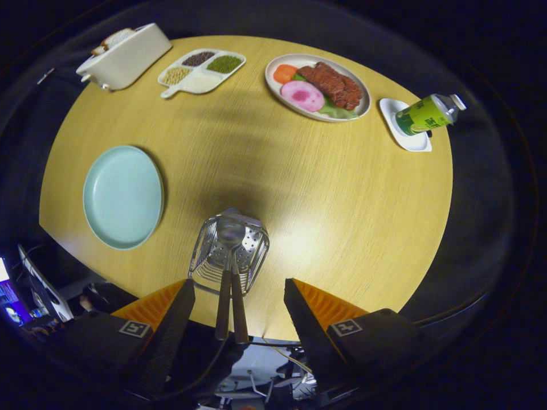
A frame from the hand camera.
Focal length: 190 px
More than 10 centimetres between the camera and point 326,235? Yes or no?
yes
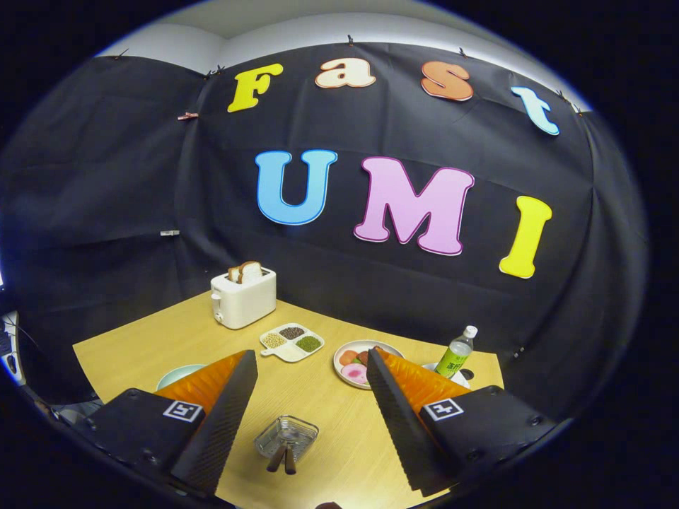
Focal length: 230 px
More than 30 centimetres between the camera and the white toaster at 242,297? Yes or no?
yes
